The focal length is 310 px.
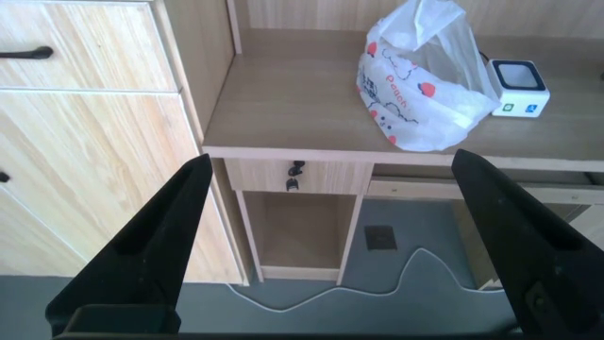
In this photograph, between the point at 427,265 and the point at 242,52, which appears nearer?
the point at 242,52

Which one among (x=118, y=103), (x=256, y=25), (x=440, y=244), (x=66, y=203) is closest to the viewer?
(x=118, y=103)

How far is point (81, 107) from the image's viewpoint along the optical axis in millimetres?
466

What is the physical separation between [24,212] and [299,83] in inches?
26.68

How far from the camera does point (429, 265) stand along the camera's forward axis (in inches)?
41.05

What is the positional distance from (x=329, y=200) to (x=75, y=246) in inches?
29.67

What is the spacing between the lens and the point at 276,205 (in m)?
1.06

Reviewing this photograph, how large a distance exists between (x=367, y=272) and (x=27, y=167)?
0.93m

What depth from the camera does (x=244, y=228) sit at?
825mm

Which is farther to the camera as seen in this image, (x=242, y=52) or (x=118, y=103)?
(x=242, y=52)

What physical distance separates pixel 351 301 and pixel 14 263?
1010 millimetres

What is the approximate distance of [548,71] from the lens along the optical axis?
68.2cm

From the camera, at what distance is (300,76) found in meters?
0.65

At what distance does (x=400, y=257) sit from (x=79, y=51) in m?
1.01

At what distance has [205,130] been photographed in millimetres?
537

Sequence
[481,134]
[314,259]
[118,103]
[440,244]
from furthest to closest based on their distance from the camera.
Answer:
[440,244] → [314,259] → [481,134] → [118,103]

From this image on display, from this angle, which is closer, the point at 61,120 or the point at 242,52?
the point at 61,120

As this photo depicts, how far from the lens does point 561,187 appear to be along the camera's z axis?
0.61 meters

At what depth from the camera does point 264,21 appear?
76.0 centimetres

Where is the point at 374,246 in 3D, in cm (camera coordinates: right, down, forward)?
(25.1, 23.4, 107.5)

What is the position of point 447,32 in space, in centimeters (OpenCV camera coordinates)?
(28.6, -28.8, 60.0)

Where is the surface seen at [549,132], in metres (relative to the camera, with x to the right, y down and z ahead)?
(0.457, -0.086, 0.565)

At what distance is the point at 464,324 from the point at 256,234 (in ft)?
2.29
